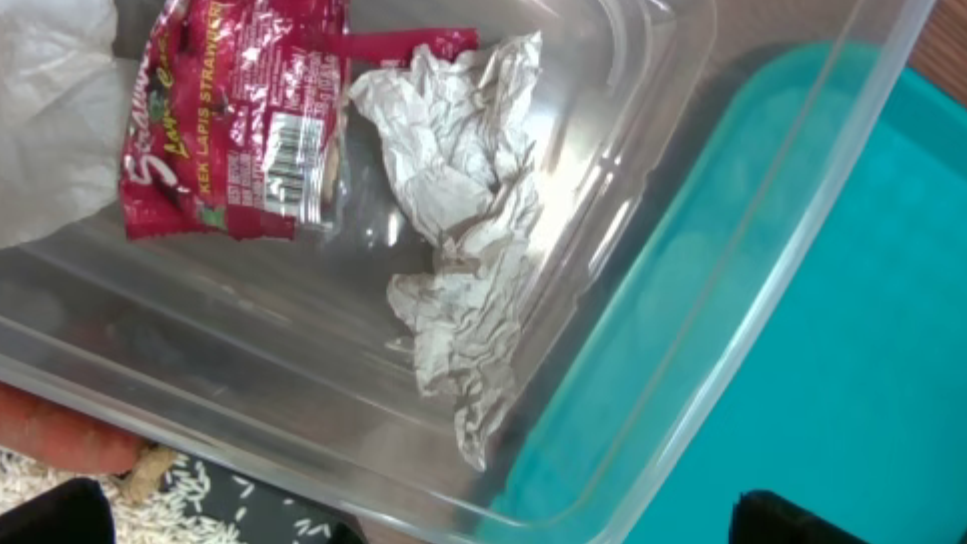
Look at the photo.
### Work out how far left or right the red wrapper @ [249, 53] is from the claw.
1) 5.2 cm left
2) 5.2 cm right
1

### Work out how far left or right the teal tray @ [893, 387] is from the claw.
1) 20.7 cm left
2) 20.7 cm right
2

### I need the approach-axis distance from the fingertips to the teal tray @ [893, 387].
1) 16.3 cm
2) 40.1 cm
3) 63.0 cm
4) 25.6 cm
1

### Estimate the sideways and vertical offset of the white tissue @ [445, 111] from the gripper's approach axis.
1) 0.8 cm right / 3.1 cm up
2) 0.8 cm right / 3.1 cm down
1

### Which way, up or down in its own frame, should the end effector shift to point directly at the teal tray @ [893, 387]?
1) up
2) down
2

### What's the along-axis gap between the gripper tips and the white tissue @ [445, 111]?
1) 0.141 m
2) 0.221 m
1

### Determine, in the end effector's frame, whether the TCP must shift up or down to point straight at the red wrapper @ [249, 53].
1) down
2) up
2

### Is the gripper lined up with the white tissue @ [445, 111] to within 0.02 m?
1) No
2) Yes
1

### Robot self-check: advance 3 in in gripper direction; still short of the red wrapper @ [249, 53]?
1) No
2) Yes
2

